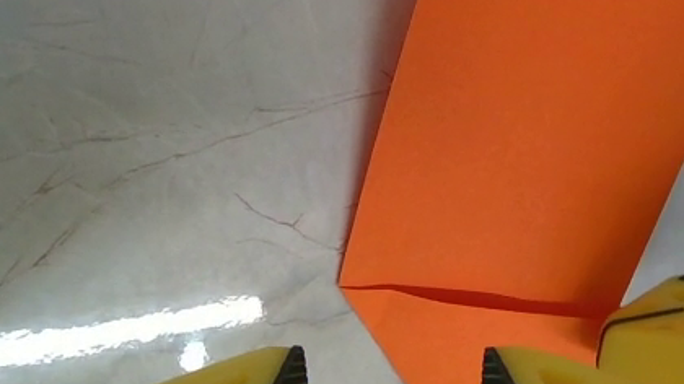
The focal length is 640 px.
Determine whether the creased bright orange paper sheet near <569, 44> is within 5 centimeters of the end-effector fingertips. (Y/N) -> N
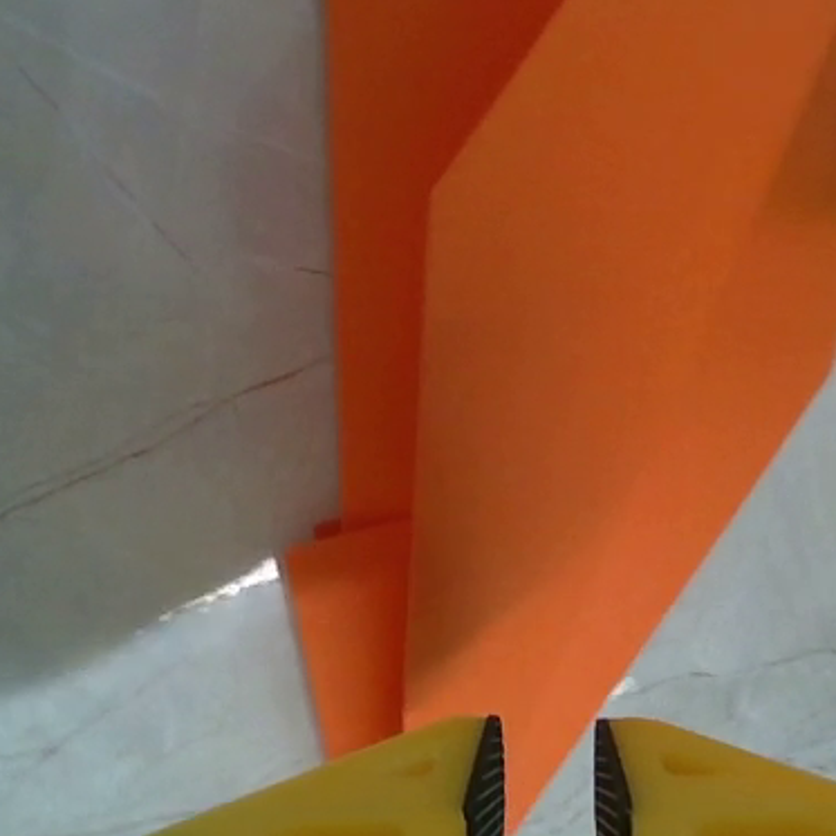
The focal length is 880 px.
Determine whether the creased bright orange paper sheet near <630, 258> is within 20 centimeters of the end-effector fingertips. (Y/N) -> Y
